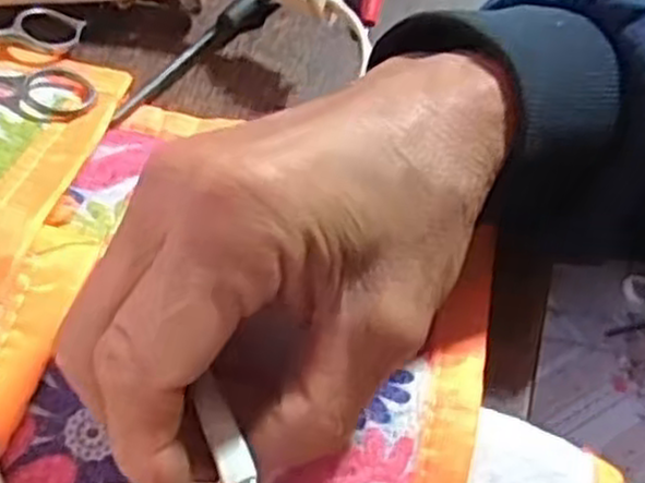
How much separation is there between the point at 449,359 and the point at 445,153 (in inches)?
2.95

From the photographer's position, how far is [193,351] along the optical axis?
184mm

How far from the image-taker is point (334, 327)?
0.209 meters

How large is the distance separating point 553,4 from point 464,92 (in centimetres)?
6.5

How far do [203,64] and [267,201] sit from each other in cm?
17.8

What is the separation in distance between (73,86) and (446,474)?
20.2 cm

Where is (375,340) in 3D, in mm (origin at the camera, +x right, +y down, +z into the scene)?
(13, 25, 212)

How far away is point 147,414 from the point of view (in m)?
0.186

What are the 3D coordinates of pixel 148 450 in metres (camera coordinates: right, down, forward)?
(-0.040, 0.049, 0.190)

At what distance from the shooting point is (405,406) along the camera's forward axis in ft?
0.839

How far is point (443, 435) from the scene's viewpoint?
9.89 inches

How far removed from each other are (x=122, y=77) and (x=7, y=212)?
3.53 inches

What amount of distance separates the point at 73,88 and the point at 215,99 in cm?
5.6

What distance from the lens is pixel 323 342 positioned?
0.210 meters

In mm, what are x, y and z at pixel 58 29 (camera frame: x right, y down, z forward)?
(-107, -85, 343)

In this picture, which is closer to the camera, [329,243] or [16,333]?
[329,243]

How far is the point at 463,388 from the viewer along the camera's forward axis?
0.859ft

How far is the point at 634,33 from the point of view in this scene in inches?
10.26

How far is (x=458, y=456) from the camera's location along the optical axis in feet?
0.816
